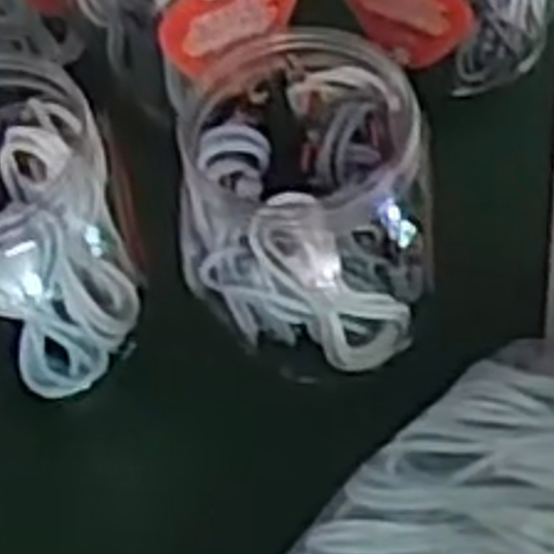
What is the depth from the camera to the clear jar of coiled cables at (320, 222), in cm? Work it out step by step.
Edges: (304, 28), (304, 376)
Actual size parallel to the image plane ≈ 14.8 cm
Size in the image = 376 - 28 = 348 px
Focal length ≈ 1490 px
Depth = focal length · actual size / size in the image = 1490 · 14.8 / 348 = 63.4 cm
